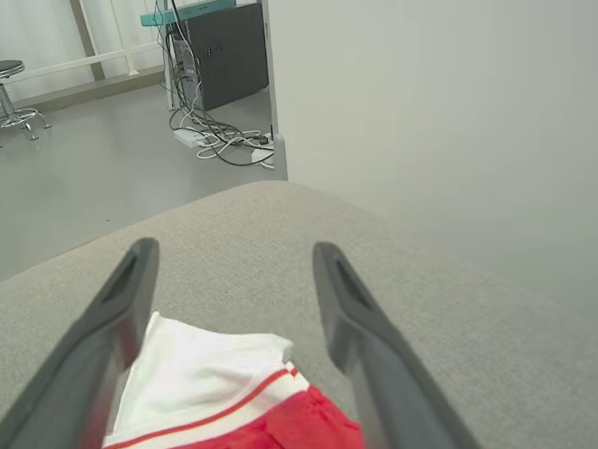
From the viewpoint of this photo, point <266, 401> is 230 mm away.
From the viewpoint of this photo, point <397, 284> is 367 mm away.
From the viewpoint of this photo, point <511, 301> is 353 mm away.
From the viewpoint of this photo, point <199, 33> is 1857 mm away.
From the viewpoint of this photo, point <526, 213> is 601 mm away.
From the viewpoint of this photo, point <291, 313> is 332 mm away.
